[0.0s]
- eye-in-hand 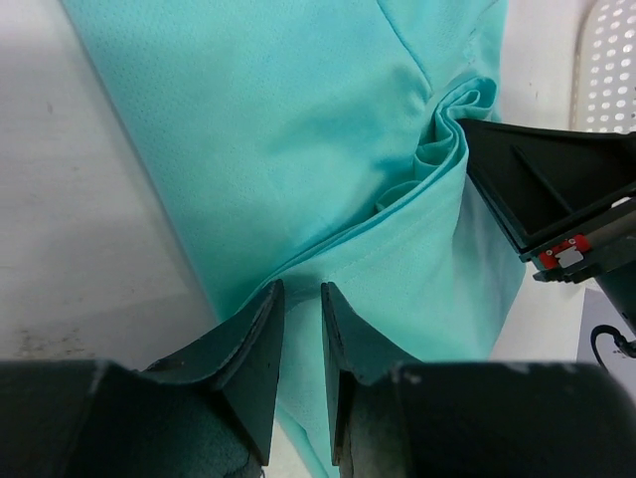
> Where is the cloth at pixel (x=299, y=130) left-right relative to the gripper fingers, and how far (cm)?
left: 0.2
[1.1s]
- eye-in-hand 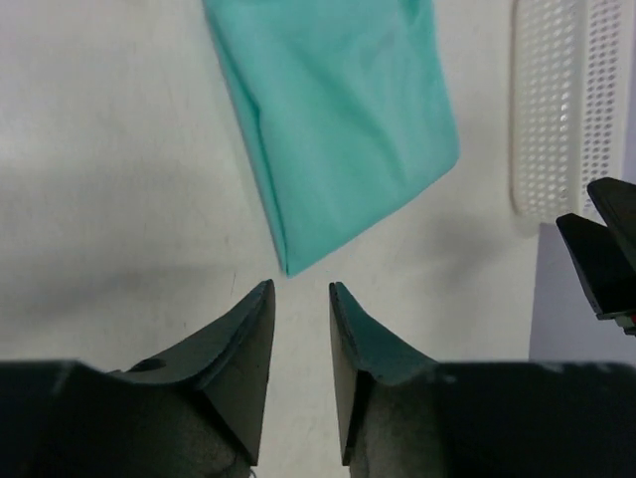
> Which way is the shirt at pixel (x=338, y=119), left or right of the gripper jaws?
right
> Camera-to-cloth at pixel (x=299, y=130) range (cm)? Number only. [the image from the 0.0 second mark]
14.8
